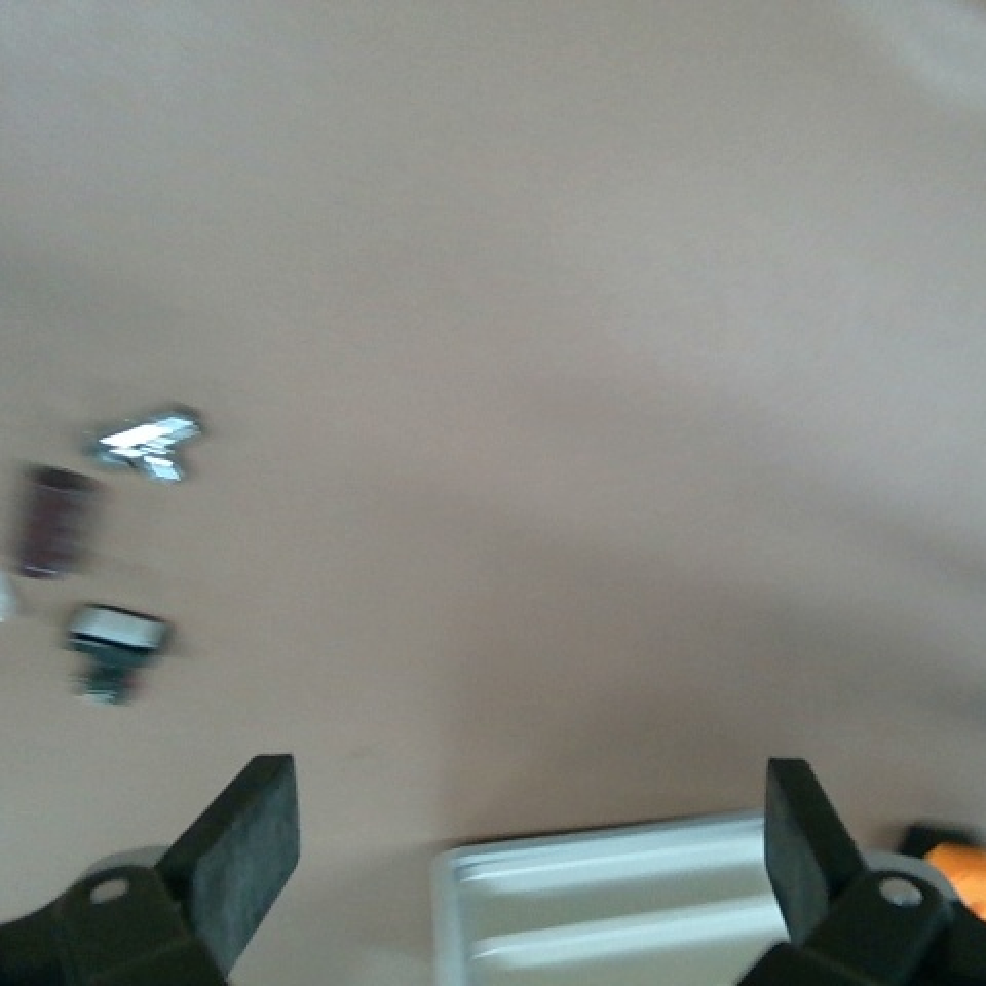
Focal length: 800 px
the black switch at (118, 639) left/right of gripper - left
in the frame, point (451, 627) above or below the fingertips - above
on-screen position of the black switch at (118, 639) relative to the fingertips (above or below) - above
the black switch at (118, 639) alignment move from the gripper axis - 27.4 cm left and 5.0 cm down
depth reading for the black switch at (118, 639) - 48.4 cm
